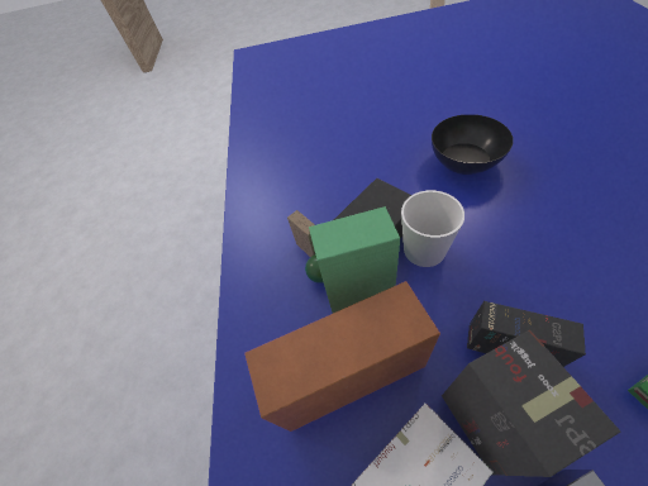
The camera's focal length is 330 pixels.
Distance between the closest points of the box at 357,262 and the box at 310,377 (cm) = 3.0
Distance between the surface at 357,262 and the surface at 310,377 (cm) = 12.2
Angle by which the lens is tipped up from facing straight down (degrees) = 36
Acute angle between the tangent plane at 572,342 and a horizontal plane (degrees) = 1
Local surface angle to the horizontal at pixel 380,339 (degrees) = 0
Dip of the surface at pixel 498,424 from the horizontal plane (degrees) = 90
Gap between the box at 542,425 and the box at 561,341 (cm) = 2.1
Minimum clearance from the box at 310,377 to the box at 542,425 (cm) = 3.5
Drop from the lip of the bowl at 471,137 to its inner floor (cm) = 4.5
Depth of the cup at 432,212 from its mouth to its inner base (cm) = 8.3
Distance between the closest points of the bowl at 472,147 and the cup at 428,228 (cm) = 10.9
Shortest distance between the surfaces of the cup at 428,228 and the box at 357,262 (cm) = 3.8
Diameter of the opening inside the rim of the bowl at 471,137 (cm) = 12.5
